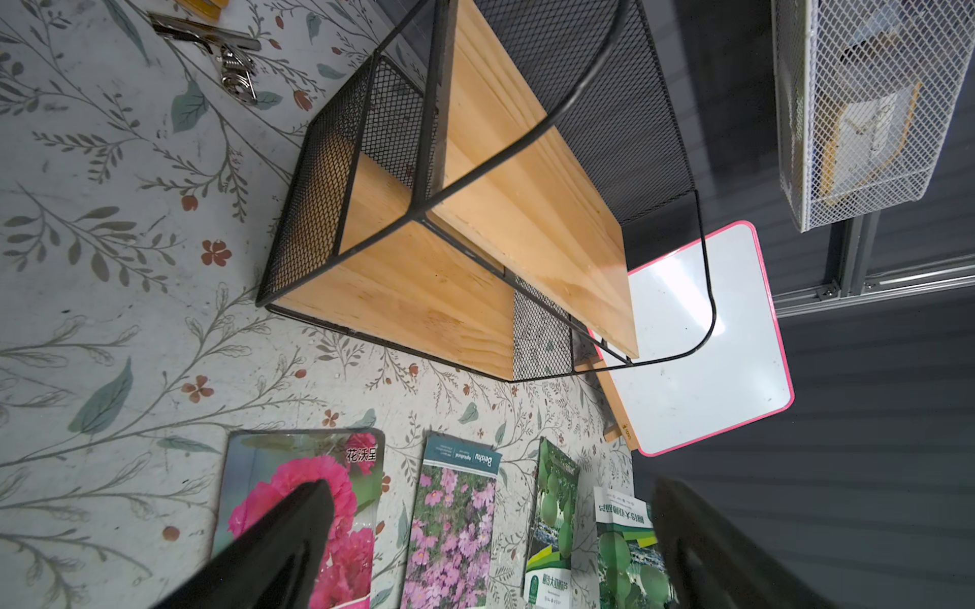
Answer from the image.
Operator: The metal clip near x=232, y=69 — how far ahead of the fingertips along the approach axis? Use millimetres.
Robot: about 229 millimetres
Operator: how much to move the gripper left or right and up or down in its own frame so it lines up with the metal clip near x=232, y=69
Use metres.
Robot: left 0.183 metres, up 0.118 metres
